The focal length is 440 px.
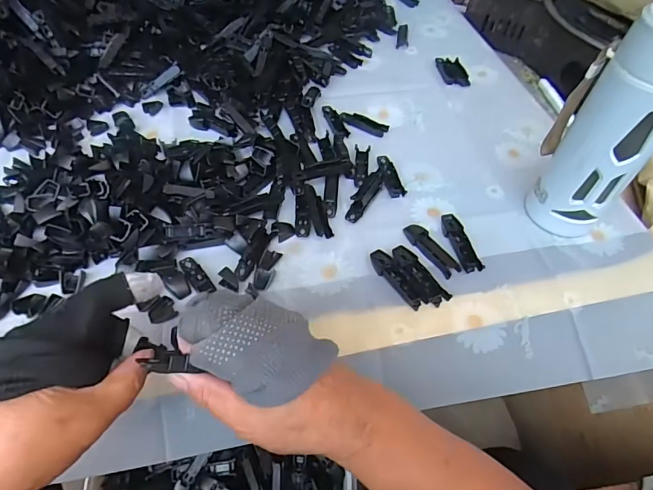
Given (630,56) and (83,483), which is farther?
(83,483)

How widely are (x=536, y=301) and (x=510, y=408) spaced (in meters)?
0.527

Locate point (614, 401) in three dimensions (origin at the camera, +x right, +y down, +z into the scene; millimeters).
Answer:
(347, 188, 532)

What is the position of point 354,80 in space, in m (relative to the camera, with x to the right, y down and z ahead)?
(0.038, -0.227, 0.610)

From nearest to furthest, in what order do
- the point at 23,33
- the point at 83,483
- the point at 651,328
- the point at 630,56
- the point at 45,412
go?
the point at 45,412
the point at 630,56
the point at 651,328
the point at 83,483
the point at 23,33

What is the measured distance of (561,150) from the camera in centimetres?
42.1

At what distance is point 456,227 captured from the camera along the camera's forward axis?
450mm

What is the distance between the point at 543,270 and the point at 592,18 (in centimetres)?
53.8

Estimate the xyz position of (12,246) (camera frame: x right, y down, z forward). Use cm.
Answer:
(-28.4, 0.1, 39.9)

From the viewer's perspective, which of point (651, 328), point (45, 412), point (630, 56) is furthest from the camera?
point (651, 328)

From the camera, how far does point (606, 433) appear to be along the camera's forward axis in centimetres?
63.3

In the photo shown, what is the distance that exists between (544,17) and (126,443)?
0.882 meters

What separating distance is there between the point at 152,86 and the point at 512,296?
1.606 feet

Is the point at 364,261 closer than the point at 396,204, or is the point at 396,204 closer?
the point at 364,261

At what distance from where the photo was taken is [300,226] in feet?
1.466

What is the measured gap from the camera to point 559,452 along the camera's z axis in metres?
0.736

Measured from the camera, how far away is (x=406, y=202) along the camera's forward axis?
478 mm

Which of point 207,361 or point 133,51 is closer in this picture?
point 207,361

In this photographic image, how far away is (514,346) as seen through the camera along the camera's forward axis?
0.389m

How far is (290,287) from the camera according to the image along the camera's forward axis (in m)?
0.410

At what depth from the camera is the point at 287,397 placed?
24.0 cm

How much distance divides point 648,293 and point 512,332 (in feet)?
0.465

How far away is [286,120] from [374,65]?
17.8cm
